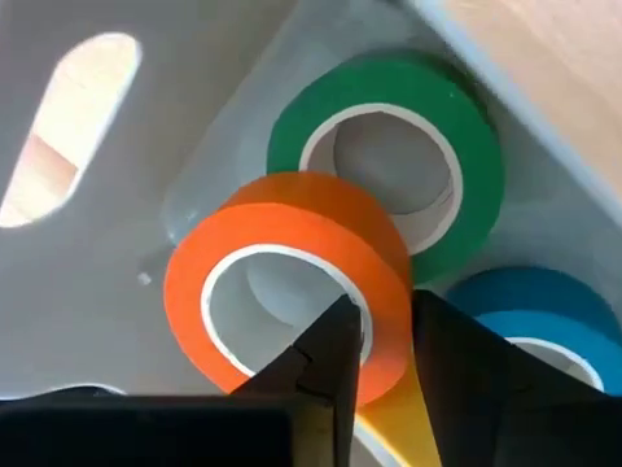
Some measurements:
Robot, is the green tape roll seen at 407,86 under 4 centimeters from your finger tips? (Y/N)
N
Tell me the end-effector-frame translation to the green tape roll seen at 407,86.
right: 0.5 centimeters / up: 5.4 centimeters / forward: 1.4 centimeters
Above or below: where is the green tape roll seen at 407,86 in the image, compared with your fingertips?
above
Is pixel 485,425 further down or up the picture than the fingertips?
down
